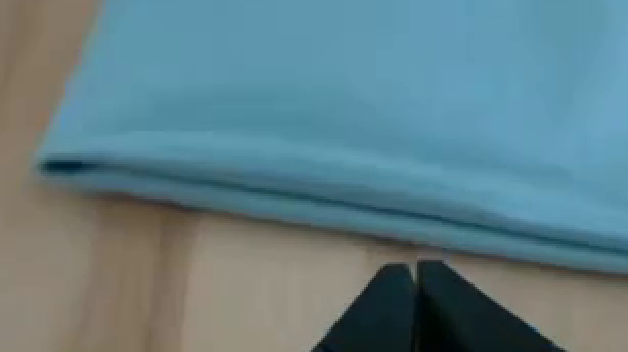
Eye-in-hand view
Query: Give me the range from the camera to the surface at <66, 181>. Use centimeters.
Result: Roughly 14.1 centimeters
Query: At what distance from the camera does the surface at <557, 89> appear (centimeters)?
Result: Roughly 17.0 centimeters
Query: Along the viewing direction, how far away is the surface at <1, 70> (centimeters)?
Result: Roughly 15.7 centimeters
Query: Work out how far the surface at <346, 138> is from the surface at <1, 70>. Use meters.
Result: Roughly 0.082 meters
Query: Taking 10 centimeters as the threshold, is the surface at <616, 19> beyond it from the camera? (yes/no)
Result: Yes
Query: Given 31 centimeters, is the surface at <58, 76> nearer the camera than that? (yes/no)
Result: Yes
